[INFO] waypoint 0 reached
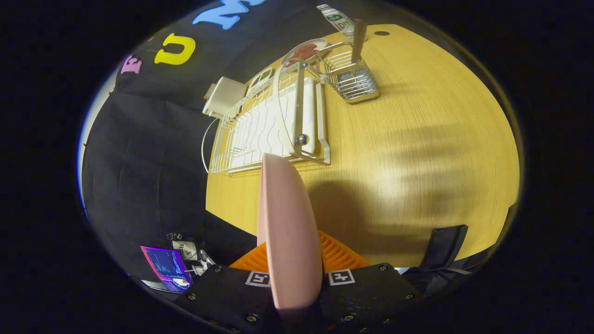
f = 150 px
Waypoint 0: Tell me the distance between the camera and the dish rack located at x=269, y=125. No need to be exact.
The dish rack located at x=269, y=125 sits 39 centimetres from the camera.
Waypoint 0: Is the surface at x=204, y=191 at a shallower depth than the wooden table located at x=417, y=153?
nope
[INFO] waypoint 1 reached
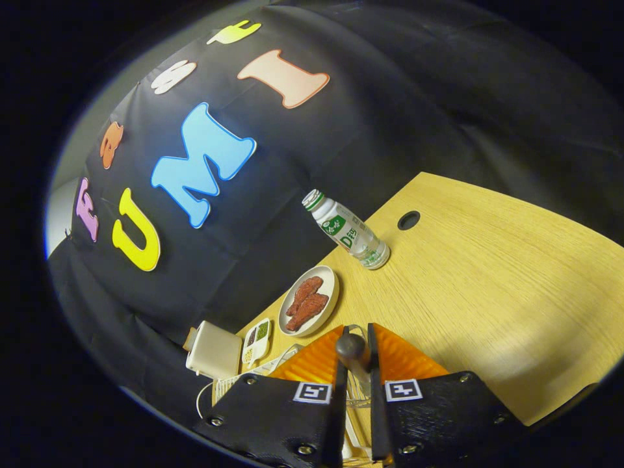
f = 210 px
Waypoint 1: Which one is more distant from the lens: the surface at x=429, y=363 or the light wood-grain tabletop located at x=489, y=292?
Between the surface at x=429, y=363 and the light wood-grain tabletop located at x=489, y=292, the more distant from the lens is the light wood-grain tabletop located at x=489, y=292.
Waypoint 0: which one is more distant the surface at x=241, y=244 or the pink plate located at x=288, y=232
For the surface at x=241, y=244 versus the pink plate located at x=288, y=232, the deeper object is the surface at x=241, y=244.
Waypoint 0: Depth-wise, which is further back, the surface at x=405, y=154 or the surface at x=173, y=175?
Comparing the surface at x=173, y=175 and the surface at x=405, y=154, the more distant object is the surface at x=173, y=175.
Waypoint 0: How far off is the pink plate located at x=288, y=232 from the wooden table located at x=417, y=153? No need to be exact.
The pink plate located at x=288, y=232 lies at a distance from the wooden table located at x=417, y=153 of about 20 centimetres.
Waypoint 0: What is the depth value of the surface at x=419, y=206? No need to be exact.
The camera depth at the surface at x=419, y=206 is 15 centimetres.
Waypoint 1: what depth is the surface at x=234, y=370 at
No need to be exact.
The distance from the camera to the surface at x=234, y=370 comes out to 48 centimetres.
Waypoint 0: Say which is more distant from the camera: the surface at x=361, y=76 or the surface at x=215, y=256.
Ranking the surface at x=361, y=76 and the surface at x=215, y=256 by depth, the farther comes out as the surface at x=215, y=256.
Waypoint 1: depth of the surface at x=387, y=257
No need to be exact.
The camera is separated from the surface at x=387, y=257 by 36 centimetres.
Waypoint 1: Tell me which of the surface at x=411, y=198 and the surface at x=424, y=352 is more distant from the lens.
Between the surface at x=411, y=198 and the surface at x=424, y=352, the more distant from the lens is the surface at x=411, y=198.
